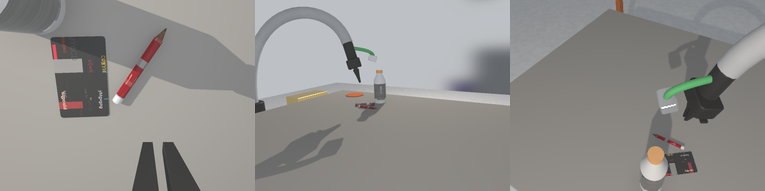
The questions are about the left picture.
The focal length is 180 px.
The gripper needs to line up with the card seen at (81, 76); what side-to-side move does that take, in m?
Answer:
left 0.07 metres
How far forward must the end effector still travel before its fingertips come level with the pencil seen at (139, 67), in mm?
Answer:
around 104 millimetres
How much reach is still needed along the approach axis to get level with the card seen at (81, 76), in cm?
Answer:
around 10 centimetres
